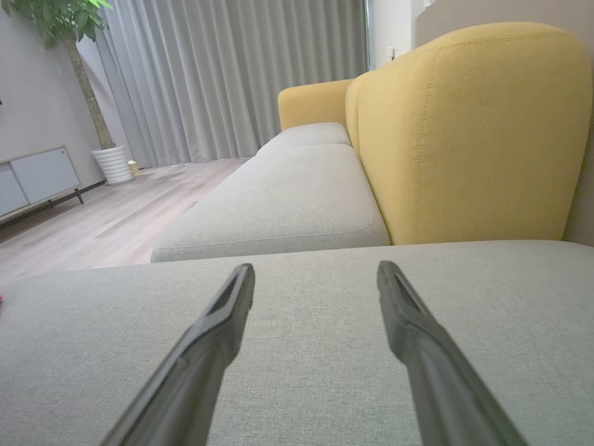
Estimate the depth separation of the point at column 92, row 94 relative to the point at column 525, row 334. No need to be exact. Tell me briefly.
10 ft farther.
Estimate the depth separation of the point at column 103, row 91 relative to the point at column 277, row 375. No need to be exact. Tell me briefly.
12 ft farther.
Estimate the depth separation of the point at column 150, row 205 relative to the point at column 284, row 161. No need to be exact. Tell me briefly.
4 ft farther.
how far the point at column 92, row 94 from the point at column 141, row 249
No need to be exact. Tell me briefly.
8 ft or so.
